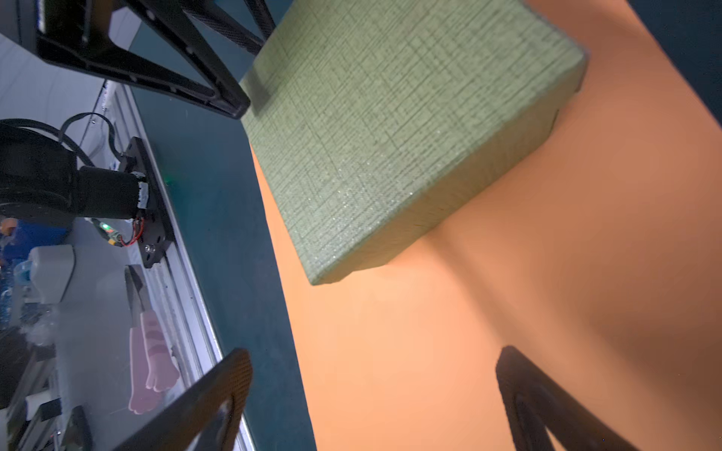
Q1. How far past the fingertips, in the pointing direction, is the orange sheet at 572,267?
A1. 49 mm

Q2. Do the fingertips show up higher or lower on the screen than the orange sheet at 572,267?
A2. lower

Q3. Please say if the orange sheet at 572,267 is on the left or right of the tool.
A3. right

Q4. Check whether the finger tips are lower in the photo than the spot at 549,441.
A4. no

